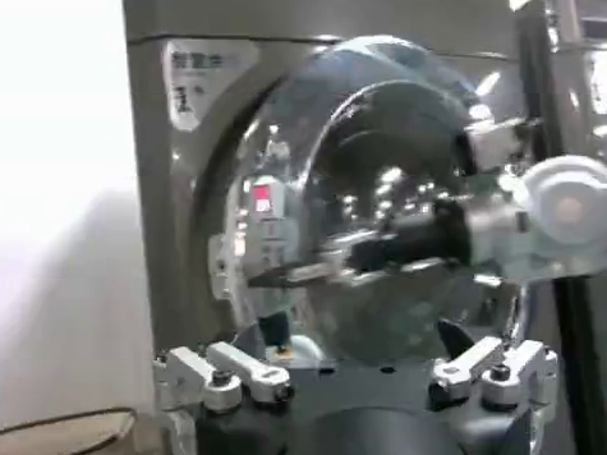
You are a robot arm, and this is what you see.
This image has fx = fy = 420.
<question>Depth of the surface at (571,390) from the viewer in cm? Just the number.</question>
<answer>71.5</answer>
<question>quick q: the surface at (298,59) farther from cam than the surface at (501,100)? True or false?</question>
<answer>false</answer>
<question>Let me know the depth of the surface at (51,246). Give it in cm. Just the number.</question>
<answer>119.6</answer>
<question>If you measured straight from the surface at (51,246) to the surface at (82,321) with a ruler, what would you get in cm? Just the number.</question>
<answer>22.4</answer>
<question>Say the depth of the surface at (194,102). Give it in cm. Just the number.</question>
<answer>54.4</answer>
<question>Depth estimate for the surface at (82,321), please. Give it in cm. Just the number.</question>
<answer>120.5</answer>
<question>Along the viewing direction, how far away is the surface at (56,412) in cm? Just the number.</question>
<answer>116.2</answer>
